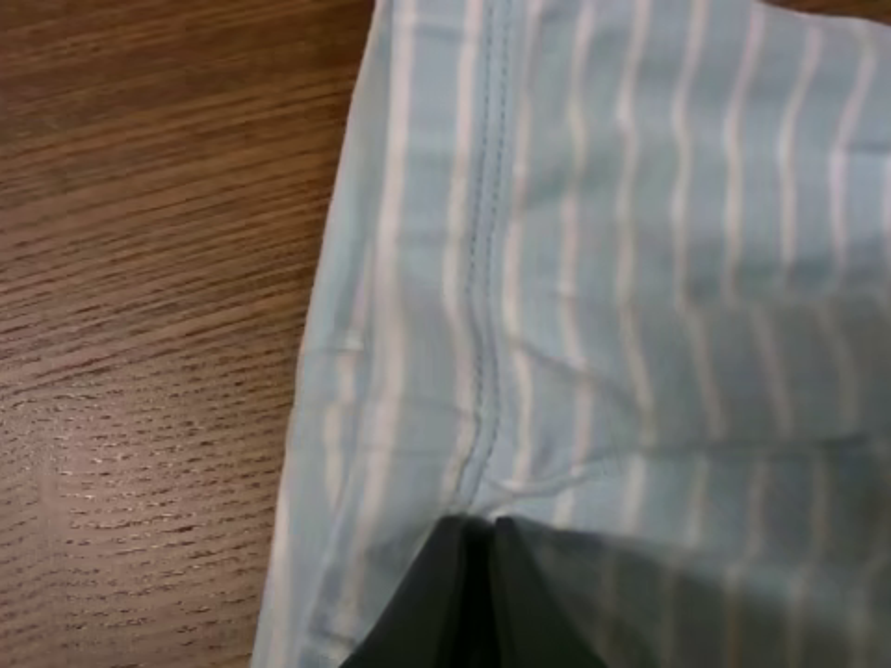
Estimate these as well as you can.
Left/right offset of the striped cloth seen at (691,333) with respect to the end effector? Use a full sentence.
In the left-right direction, the striped cloth seen at (691,333) is displaced from the claw by 38 mm right.

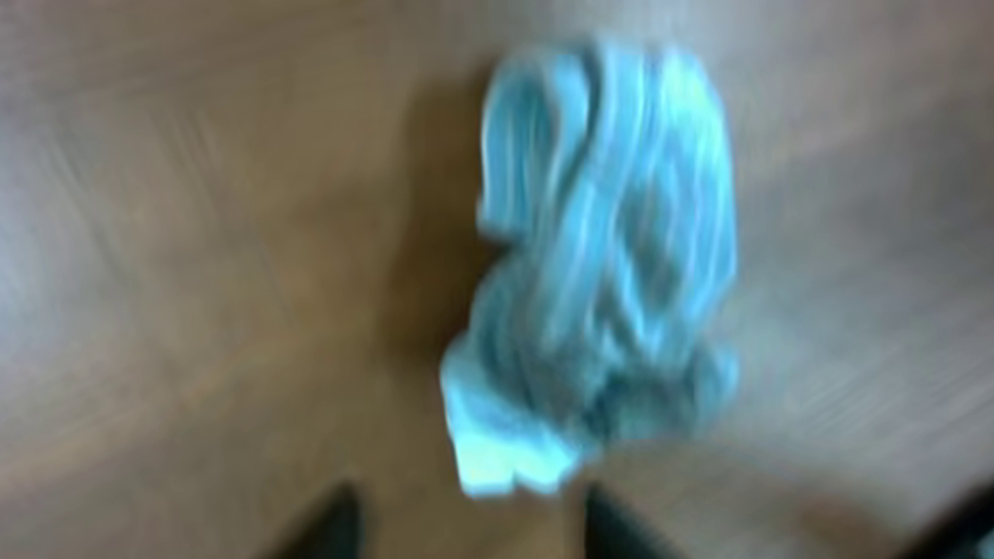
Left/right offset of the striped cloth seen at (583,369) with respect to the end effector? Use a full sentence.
In the left-right direction, the striped cloth seen at (583,369) is displaced from the claw by 41 mm right.

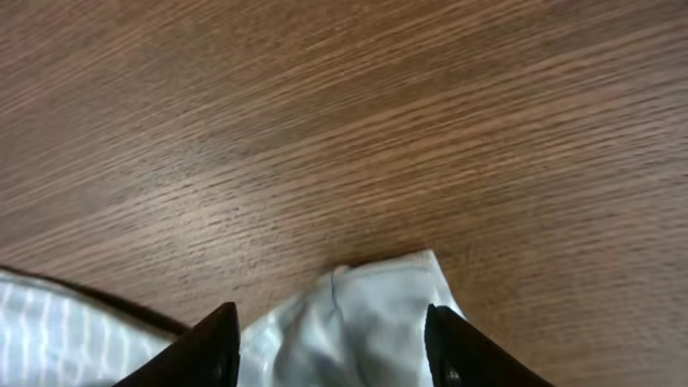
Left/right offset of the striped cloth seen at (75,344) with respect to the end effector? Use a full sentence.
In the left-right direction, the striped cloth seen at (75,344) is displaced from the claw by 116 mm left.

